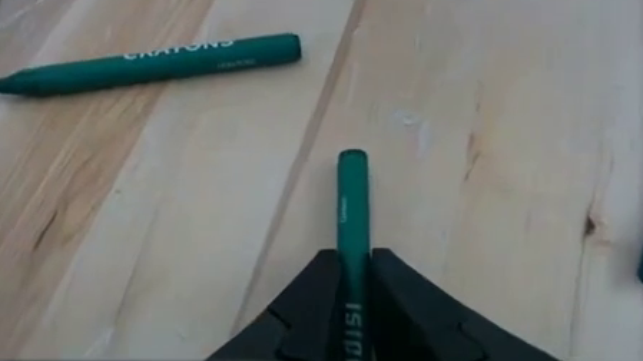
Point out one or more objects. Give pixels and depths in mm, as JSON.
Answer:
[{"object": "green crayon", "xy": [350, 271], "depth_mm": 77}]

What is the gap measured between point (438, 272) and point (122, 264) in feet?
0.187

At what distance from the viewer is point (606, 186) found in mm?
82

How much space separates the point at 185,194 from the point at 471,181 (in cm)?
5.2

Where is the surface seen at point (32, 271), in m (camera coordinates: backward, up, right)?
(-0.083, -0.017, -0.053)

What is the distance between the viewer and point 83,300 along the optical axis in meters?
0.081

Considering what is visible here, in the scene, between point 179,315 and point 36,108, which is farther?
point 36,108

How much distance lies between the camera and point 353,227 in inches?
3.05

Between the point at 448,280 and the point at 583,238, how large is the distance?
2.4 cm

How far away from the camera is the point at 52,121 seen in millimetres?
94

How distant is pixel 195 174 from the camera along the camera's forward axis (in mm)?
88

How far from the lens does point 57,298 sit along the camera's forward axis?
0.081 m

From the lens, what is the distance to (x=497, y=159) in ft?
0.279

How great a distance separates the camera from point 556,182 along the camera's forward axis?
83 mm

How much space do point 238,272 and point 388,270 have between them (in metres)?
0.025

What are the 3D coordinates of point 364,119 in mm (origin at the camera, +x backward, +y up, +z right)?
(-95, 12, 9)
